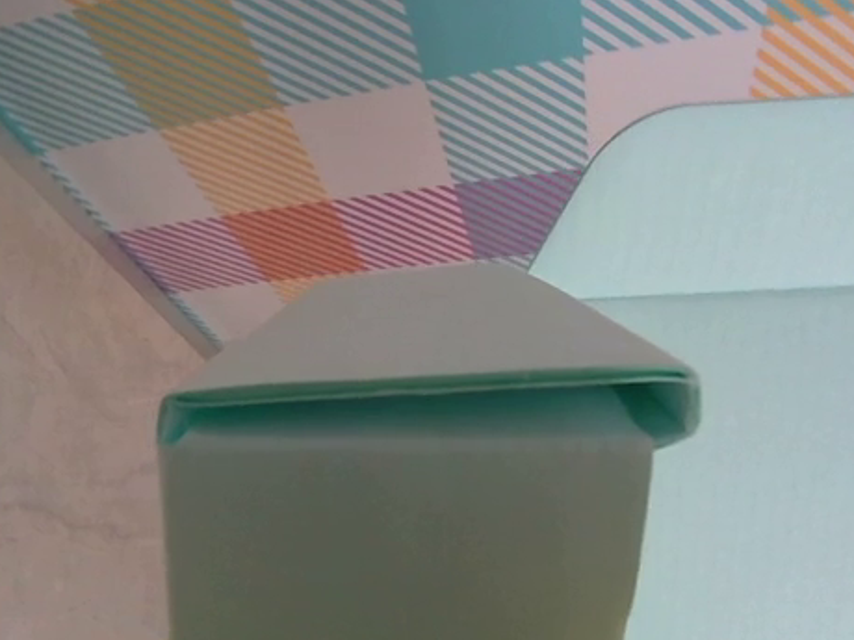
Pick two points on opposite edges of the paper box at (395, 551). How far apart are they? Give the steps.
Physical span ≈ 3.9 cm
Endpoints: (168, 551), (637, 551)
Apparent span = 637 − 168 = 469 px
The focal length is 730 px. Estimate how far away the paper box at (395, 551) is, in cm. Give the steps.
Distance = focal length × physical span ÷ apparent span = 730 × 3.9 ÷ 469 = 6.1 cm
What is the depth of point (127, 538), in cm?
54.4
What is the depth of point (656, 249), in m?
0.168
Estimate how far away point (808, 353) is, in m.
0.170
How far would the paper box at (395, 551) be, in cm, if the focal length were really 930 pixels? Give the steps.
Distance = focal length × physical span ÷ apparent span = 930 × 3.9 ÷ 469 = 7.7 cm
